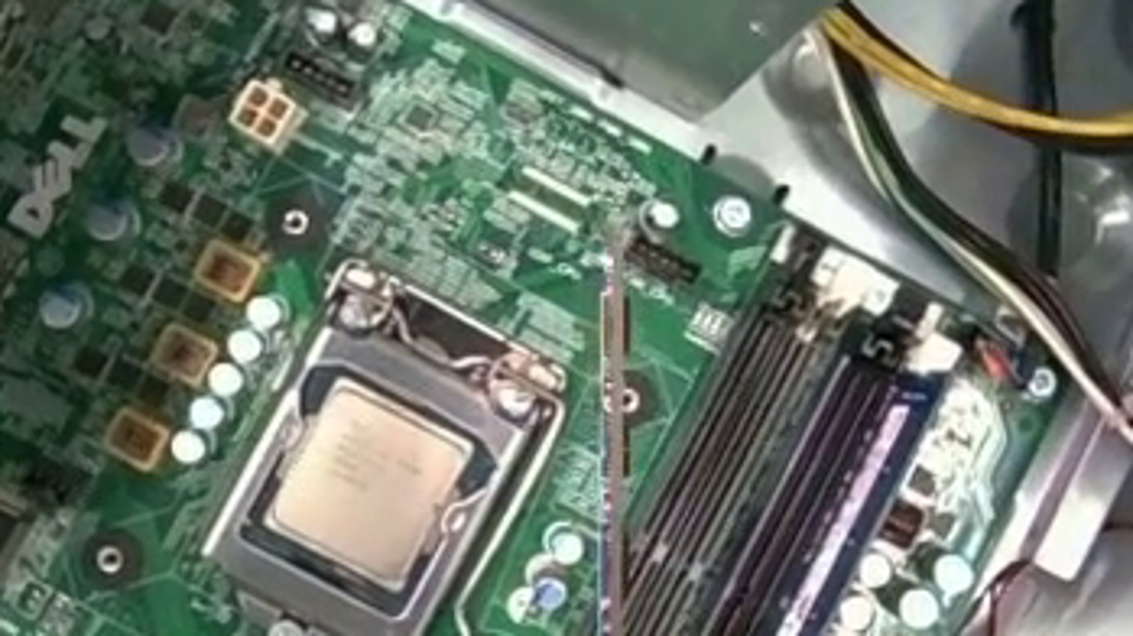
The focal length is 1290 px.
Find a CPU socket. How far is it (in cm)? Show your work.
Pixel: (400, 449)
Edges: (267, 424), (501, 536)
Size in pixels = sqrt((501 - 267)^2 + (536 - 424)^2) = 259 px
Physical size ≈ 5.0 cm
Distance = focal length * physical size / size in pixels = 1290 * 5.0 / 259 = 24.9 cm
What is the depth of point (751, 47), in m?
0.209
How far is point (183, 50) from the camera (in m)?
0.258
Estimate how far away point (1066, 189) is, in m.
0.279
